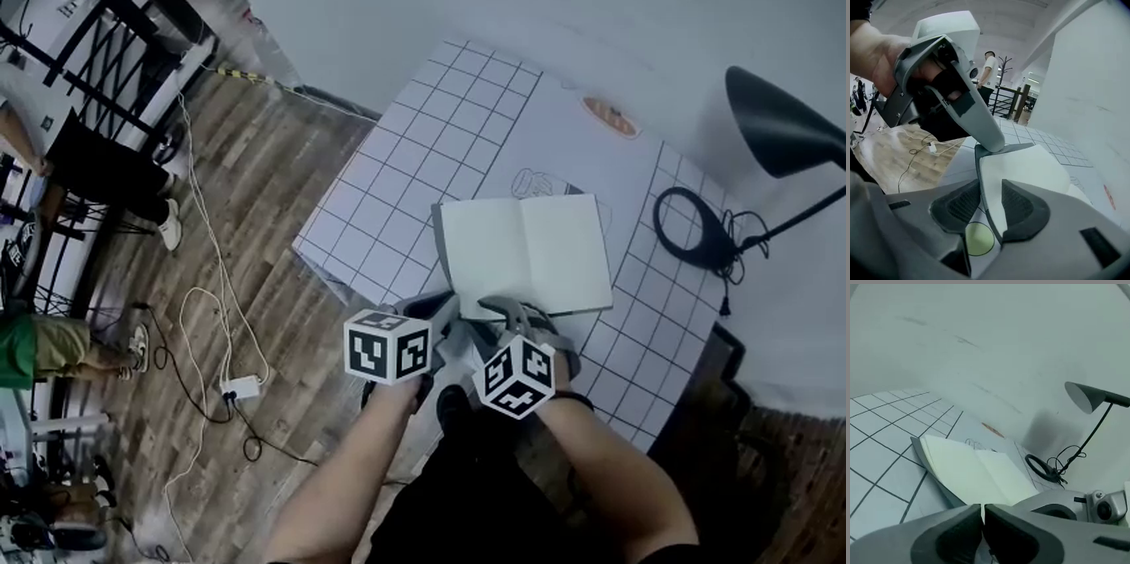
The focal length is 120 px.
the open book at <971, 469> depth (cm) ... 23.8
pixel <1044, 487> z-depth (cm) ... 38.4
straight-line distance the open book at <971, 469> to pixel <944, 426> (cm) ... 16.8
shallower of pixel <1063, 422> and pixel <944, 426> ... pixel <944, 426>
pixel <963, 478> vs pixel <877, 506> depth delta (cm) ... 12.2
